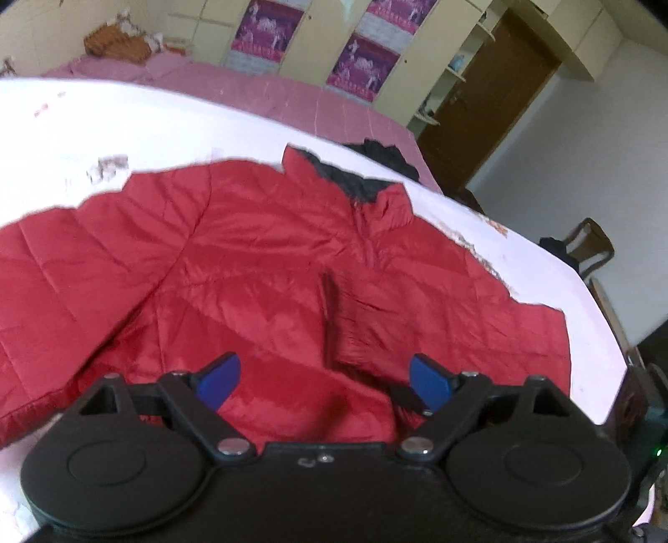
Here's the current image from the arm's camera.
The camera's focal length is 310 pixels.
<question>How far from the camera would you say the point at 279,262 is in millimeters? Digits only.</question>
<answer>265</answer>
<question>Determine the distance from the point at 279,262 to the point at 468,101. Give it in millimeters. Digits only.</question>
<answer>3008</answer>
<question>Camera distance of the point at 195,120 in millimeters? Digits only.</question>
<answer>347</answer>
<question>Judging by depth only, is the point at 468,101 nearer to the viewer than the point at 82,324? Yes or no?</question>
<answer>no</answer>
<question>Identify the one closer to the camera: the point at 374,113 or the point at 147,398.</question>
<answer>point at 147,398</answer>
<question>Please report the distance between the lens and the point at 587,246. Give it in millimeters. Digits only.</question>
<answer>1705</answer>
